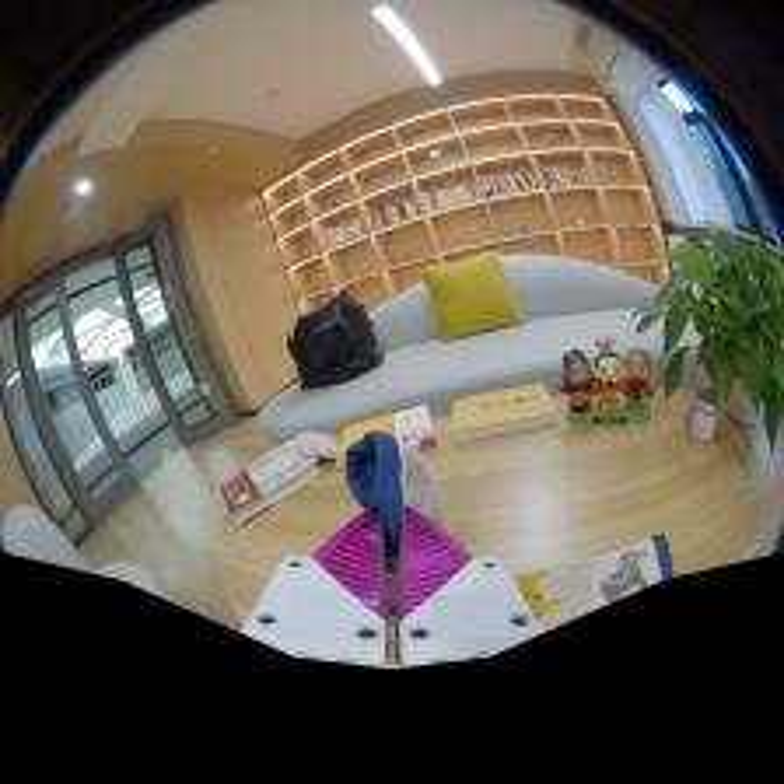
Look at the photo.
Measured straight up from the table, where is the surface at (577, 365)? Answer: 11cm
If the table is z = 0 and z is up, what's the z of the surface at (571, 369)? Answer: 10cm
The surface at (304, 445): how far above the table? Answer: 6cm
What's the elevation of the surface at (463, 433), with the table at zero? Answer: 2cm
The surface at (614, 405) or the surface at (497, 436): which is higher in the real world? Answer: the surface at (614, 405)
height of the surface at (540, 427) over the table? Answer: 0cm
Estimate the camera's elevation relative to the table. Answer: 33cm
